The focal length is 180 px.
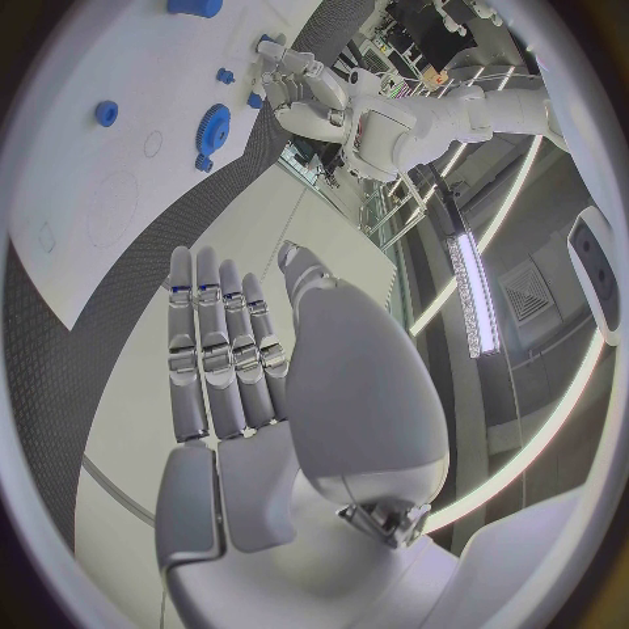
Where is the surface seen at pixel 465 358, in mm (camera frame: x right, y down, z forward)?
(1992, 436, 1702)

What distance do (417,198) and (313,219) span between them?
0.882 meters

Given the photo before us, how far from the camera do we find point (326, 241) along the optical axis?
135.2cm

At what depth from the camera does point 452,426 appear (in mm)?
1618

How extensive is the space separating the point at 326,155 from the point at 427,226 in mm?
2190

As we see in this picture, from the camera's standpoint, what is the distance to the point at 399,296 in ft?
9.079

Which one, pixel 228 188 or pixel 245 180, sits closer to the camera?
pixel 228 188

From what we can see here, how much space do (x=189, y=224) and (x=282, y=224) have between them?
1156 mm

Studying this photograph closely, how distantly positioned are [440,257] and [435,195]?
118.6cm

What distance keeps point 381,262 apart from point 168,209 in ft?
4.869

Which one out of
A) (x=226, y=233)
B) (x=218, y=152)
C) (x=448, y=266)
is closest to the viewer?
(x=218, y=152)

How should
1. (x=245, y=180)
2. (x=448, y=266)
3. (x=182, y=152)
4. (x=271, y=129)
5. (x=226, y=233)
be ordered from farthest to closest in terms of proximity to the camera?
1. (x=448, y=266)
2. (x=226, y=233)
3. (x=245, y=180)
4. (x=271, y=129)
5. (x=182, y=152)

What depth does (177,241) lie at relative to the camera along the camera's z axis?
0.283m

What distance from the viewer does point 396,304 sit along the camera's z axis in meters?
2.739

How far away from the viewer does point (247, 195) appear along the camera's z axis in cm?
111.4

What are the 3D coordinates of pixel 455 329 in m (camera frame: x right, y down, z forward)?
(1.992, 0.155, 1.924)

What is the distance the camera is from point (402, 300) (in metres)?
2.722

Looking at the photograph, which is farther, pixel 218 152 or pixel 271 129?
pixel 271 129

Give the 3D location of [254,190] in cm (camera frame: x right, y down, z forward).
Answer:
(-38.3, -71.8, 112.7)

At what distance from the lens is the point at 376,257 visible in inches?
54.75

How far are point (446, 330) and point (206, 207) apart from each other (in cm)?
279.8

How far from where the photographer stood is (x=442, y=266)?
2298 mm

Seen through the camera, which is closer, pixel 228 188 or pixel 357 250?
pixel 228 188
